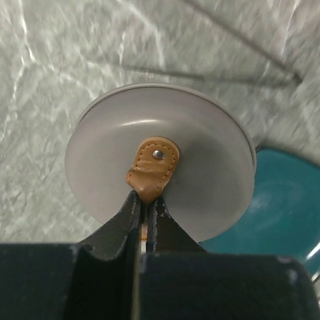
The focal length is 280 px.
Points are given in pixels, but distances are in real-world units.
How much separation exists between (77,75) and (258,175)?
28.5 cm

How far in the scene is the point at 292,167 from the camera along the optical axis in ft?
1.17

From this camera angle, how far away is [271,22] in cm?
34.3

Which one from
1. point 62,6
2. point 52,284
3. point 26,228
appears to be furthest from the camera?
point 26,228

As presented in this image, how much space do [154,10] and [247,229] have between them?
32.2 cm

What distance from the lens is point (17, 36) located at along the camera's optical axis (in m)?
0.39

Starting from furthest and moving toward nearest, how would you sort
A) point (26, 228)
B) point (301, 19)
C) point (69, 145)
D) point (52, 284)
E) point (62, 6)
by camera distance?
point (26, 228), point (62, 6), point (301, 19), point (69, 145), point (52, 284)

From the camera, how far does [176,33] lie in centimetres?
36.1

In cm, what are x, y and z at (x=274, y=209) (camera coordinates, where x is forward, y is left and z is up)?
(37.5, -15.8, -6.8)

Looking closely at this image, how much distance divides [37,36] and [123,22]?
0.410 feet

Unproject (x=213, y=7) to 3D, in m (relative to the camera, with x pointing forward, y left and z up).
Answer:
(0.349, -0.068, 0.194)

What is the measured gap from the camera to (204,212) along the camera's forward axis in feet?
0.49

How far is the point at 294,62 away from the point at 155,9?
0.19 meters

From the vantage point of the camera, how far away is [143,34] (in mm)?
367

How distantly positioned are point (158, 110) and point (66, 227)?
1.243 ft

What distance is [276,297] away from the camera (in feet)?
0.10

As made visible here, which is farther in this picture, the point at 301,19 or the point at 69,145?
the point at 301,19

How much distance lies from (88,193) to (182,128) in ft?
0.22

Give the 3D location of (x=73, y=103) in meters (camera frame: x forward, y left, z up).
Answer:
(0.398, 0.125, 0.082)

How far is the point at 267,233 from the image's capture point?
382mm

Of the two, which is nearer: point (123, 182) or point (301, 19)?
point (123, 182)

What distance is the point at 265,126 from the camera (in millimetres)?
369

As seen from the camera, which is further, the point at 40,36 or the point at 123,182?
the point at 40,36
